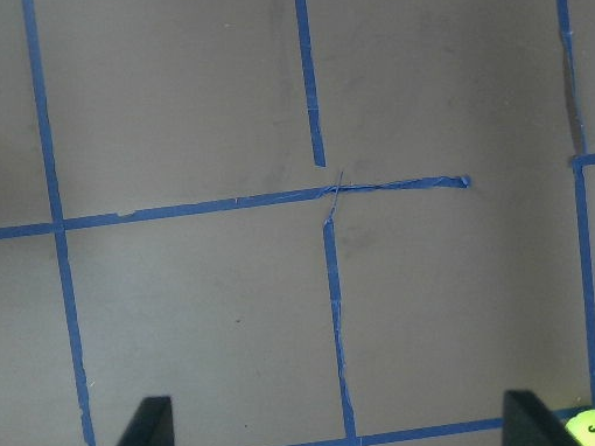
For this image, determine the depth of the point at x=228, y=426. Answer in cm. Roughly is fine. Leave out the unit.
51
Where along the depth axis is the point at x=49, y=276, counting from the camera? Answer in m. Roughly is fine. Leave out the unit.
0.50
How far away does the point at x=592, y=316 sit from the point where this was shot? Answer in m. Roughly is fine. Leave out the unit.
0.51
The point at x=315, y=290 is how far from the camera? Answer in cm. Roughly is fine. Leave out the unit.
50
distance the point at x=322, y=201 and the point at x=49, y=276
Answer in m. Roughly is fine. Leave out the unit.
0.26
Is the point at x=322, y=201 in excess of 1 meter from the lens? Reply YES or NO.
NO.
